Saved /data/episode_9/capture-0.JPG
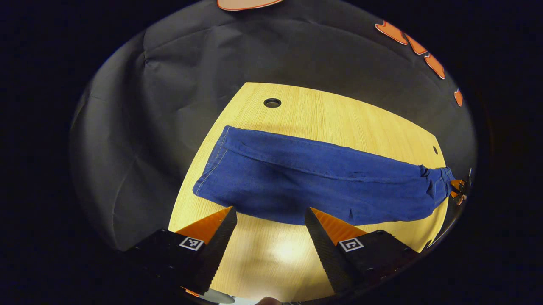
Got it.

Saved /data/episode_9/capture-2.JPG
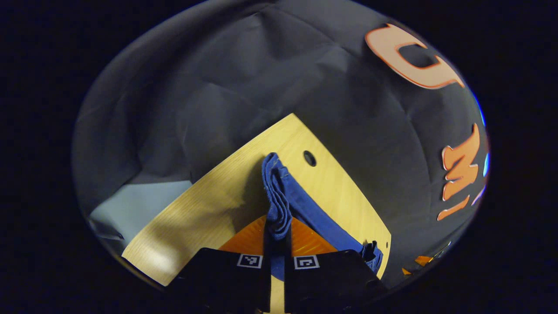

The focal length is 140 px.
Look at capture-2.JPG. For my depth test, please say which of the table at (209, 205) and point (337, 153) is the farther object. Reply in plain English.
Seen from the camera, of the table at (209, 205) and point (337, 153) the further one is point (337, 153).
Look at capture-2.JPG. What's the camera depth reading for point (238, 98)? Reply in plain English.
Point (238, 98) appears at a camera distance of 44.3 centimeters.
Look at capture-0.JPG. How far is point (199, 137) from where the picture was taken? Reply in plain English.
Point (199, 137) sits 60.1 centimeters from the camera.
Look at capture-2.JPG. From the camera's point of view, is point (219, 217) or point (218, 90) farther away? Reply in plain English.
From the camera's viewpoint, the farther of point (218, 90) and point (219, 217) is point (218, 90).
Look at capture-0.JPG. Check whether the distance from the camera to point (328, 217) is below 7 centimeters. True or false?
False.
